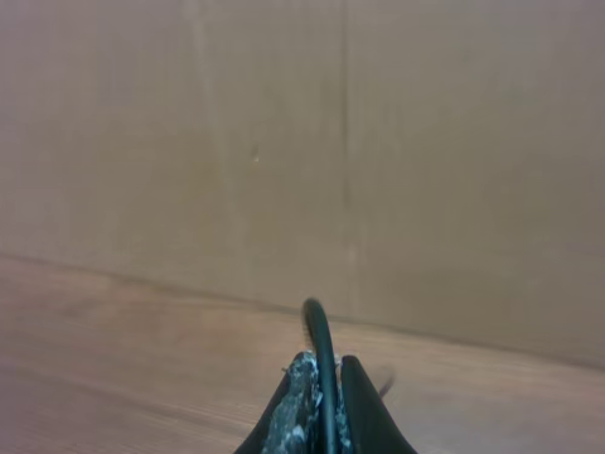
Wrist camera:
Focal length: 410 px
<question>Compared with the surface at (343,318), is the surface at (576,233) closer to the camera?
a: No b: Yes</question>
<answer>b: Yes</answer>
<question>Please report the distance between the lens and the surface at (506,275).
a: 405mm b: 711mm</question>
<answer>a: 405mm</answer>
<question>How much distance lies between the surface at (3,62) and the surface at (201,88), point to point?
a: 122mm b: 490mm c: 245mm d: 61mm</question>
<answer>c: 245mm</answer>
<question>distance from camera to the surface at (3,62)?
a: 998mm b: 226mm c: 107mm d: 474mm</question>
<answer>d: 474mm</answer>
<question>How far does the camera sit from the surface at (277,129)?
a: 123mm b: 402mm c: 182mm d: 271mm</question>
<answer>b: 402mm</answer>
